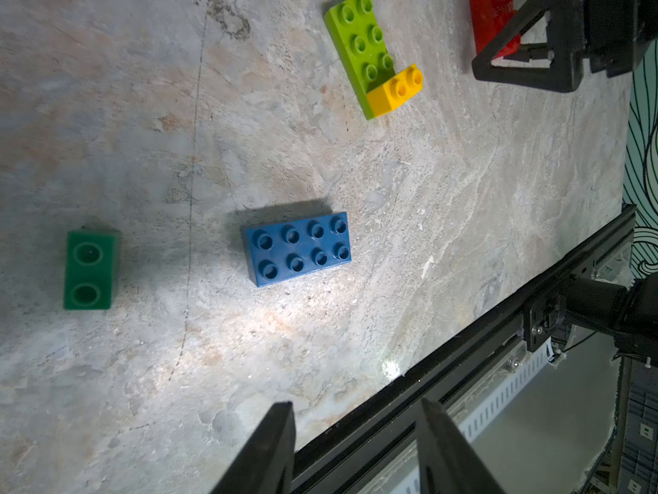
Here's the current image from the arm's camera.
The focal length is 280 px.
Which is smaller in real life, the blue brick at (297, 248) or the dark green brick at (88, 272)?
dark green brick
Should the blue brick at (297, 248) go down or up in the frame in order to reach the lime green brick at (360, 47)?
up
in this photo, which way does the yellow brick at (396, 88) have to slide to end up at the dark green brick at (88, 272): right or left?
left
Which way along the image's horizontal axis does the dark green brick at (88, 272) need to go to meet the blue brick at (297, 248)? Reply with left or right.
right
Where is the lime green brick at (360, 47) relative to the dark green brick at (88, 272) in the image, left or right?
right
